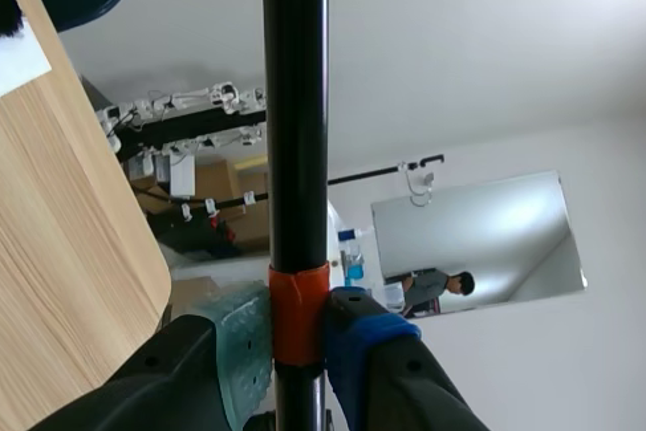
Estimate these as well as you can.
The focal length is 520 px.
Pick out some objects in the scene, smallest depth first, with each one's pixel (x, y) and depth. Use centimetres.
1. cardboard box: [219, 182], 232.1 cm
2. cardboard box: [250, 224], 245.9 cm
3. rectangular mirror: [507, 240], 259.7 cm

